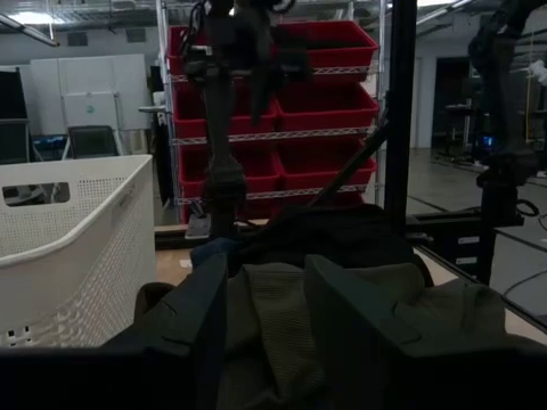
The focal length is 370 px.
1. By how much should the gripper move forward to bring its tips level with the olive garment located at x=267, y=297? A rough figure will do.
About 14 cm.
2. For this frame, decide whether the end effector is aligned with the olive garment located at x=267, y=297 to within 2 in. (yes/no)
no
